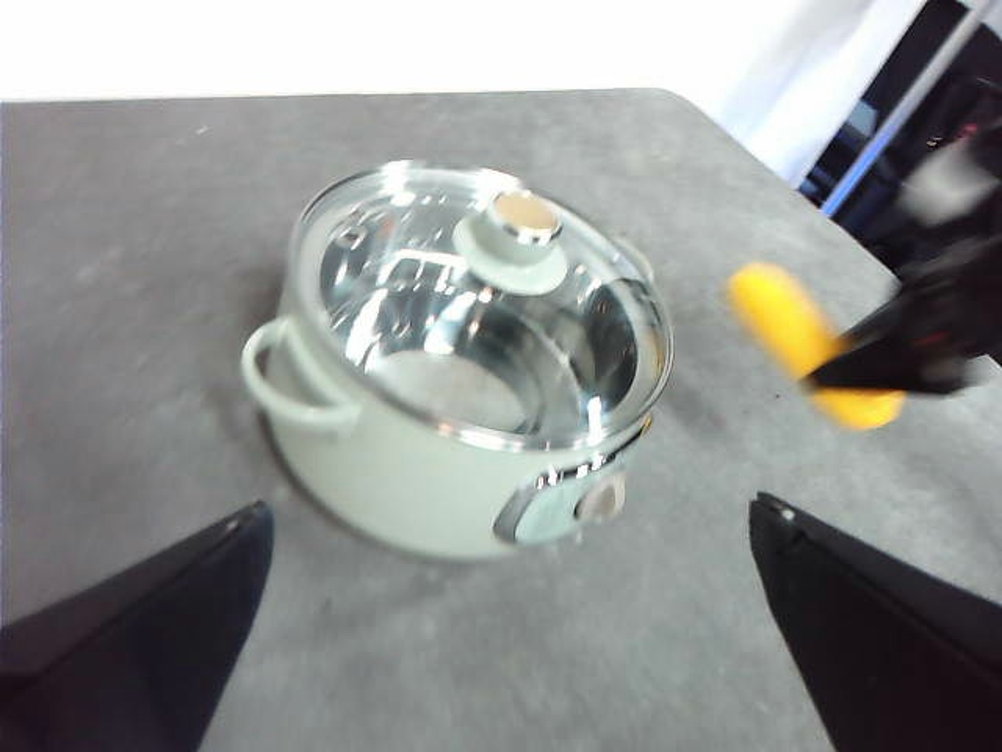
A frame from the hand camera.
What is the distance between the camera and the pot?
A) 197.2 cm
B) 104.6 cm
C) 55.5 cm
D) 371.6 cm
C)
Next: overall length of the lid.
A) 13.0 cm
B) 7.2 cm
C) 23.4 cm
C)
What's the distance from my viewpoint to the lid?
A) 103.5 cm
B) 51.8 cm
B)
